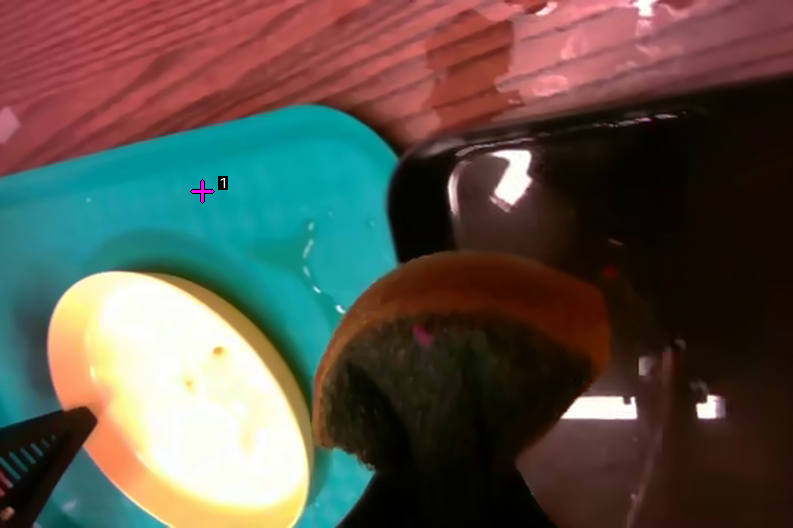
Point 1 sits 20.6 centimetres from the gripper's fingertips.
